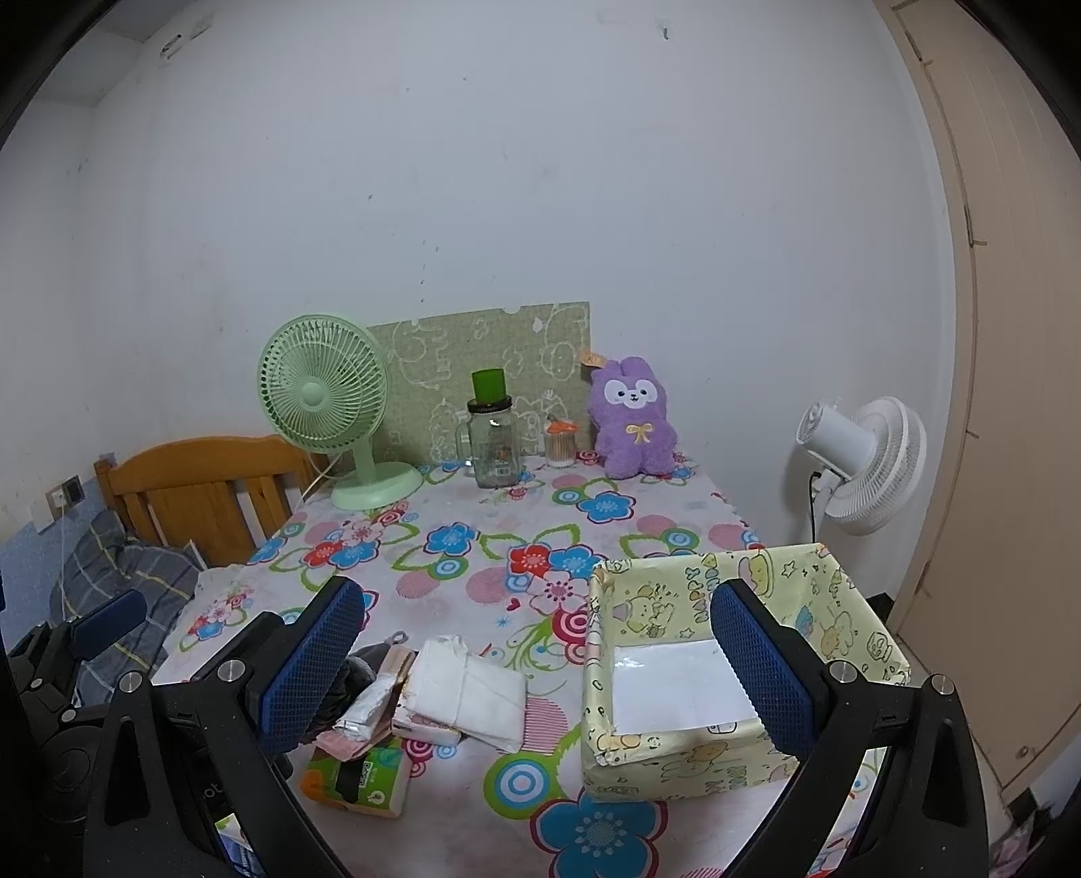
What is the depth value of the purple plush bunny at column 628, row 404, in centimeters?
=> about 67.7 cm
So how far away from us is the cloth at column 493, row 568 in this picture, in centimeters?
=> about 47.9 cm
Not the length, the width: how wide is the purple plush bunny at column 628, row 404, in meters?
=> about 0.122 m
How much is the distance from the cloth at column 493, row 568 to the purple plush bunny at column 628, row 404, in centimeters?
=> about 36.0 cm
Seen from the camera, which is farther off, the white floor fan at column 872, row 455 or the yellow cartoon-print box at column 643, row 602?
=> the white floor fan
